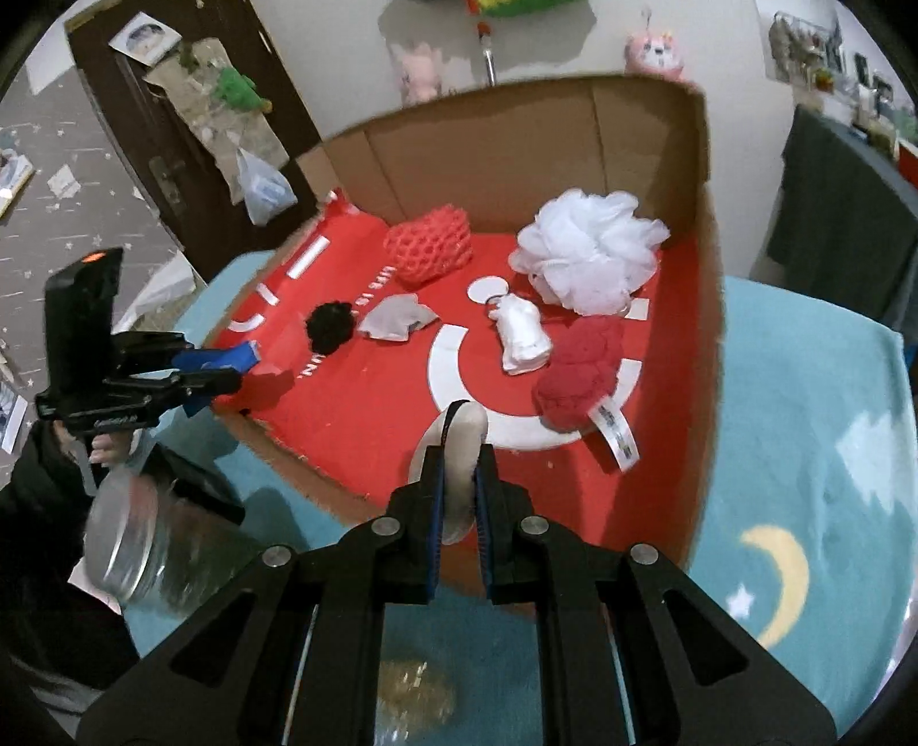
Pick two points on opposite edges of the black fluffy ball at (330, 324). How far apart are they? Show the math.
Actual span ≈ 4.0 cm
Edge pixels: (326, 302), (336, 350)
Span in pixels = sqrt((336 - 326)^2 + (350 - 302)^2) = 49 px
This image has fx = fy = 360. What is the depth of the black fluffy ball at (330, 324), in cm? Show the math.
Depth = focal length * actual span / span in pixels = 360 * 4.0 / 49 = 29.4 cm
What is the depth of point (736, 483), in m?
0.127
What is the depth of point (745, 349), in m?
0.167
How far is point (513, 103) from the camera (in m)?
0.199
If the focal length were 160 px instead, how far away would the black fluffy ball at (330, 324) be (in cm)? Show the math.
Depth = focal length * actual span / span in pixels = 160 * 4.0 / 49 = 13.1 cm
